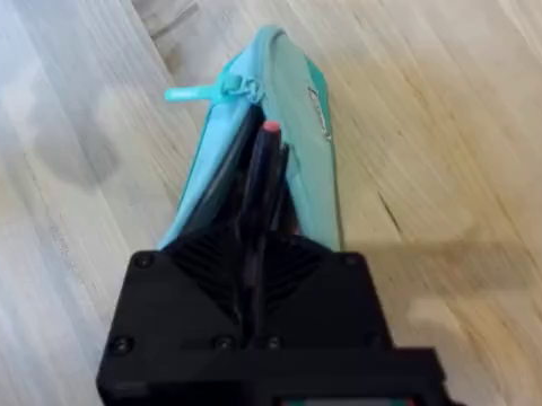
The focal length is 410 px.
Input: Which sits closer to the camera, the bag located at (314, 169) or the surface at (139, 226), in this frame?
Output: bag located at (314, 169)
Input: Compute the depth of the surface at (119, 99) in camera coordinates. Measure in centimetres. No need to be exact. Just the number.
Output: 32
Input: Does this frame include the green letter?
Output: No
